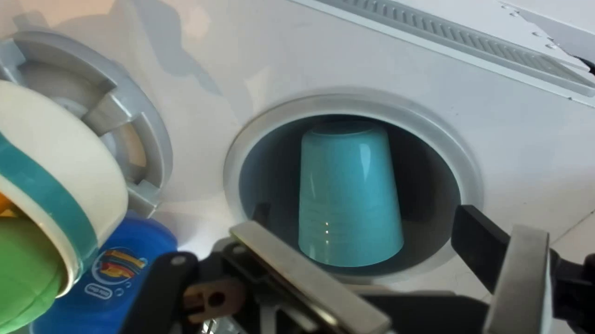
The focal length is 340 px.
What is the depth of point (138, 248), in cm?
25.0
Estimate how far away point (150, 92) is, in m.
0.20
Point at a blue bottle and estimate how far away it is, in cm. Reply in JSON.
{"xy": [87, 312], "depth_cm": 22.1}
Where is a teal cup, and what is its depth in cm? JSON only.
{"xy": [350, 237], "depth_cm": 22.0}
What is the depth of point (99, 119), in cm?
18.4
